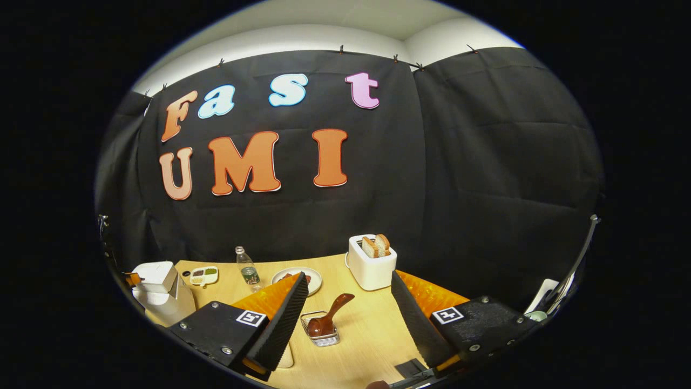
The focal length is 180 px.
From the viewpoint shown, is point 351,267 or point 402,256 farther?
point 402,256

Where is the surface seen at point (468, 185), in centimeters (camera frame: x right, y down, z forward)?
(55.8, -6.5, 65.3)

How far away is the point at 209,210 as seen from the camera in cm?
68.1

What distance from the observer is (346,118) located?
779 millimetres

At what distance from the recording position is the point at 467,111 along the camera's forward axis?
0.586 m

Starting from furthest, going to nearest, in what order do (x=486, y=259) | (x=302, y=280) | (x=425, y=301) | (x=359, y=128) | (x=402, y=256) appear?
(x=402, y=256)
(x=359, y=128)
(x=486, y=259)
(x=302, y=280)
(x=425, y=301)

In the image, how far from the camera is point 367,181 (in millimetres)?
874

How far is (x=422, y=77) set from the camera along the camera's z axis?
30.45 inches

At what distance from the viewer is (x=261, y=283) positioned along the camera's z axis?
52.0 centimetres

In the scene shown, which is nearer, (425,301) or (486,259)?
(425,301)

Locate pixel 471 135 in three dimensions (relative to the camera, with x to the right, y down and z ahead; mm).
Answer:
(577, -331, 606)

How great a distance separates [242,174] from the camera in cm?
69.9

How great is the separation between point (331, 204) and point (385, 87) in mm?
816

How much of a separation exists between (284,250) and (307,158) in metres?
0.548

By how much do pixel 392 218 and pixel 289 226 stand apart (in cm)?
56.0

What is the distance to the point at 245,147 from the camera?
67.6 cm

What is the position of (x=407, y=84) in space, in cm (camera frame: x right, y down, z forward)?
(37.7, -81.0, 81.5)

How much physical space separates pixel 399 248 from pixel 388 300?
567 millimetres

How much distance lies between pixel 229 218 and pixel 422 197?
1.079 metres

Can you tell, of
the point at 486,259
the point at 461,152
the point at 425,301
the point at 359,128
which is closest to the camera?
the point at 425,301

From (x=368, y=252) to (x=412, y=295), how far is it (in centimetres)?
46.5

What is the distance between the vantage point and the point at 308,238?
852 mm

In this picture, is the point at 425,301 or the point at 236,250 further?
the point at 236,250
